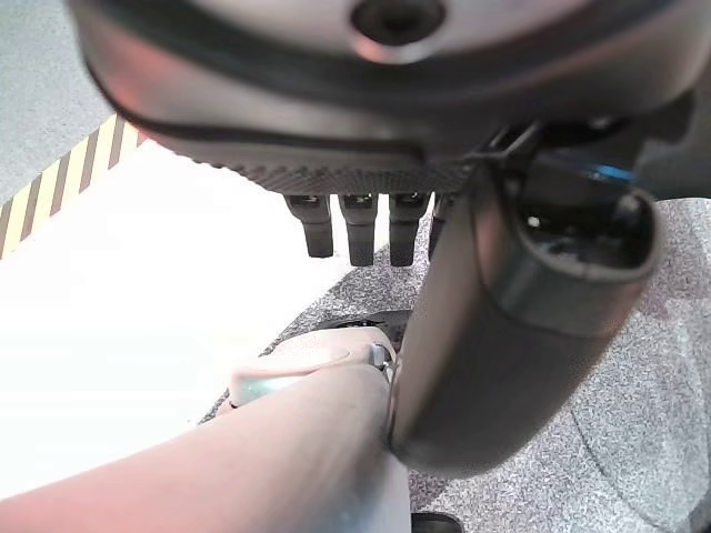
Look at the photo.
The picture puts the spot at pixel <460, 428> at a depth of 9.1 cm.
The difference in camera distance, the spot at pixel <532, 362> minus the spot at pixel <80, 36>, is 2.3 cm.
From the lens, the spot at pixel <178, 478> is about 6.9 cm away.
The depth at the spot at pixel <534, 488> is 48.9 cm.
